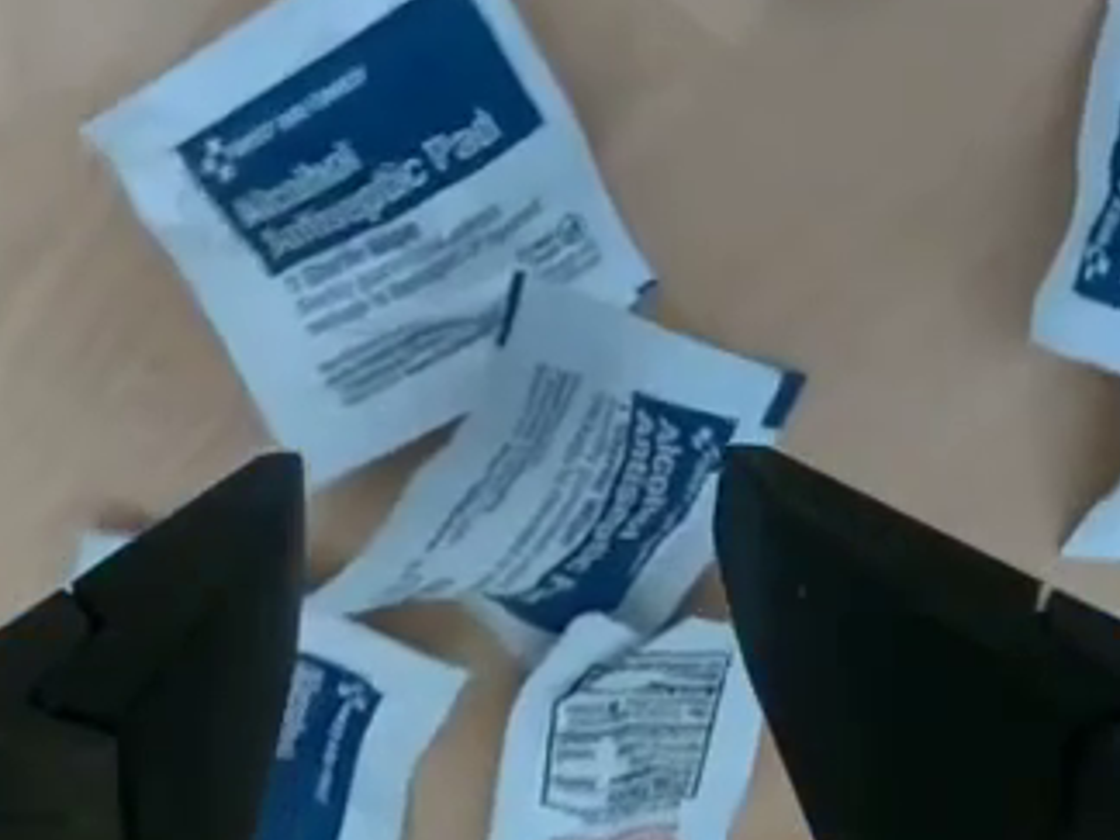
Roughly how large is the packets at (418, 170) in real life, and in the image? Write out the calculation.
Actual size ≈ 4.8 cm
Edges: (201, 306), (559, 84)
Size in pixels = √((559 - 201)² + (306 - 84)²) = 421 px
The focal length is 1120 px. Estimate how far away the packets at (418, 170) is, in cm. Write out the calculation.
Distance = focal length × actual size / size in pixels = 1120 × 4.8 / 421 = 12.8 cm
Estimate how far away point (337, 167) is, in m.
0.124
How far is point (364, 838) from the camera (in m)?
0.149
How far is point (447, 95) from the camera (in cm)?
12.1
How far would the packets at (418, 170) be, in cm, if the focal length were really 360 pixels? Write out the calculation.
Distance = focal length × actual size / size in pixels = 360 × 4.8 / 421 = 4.1 cm
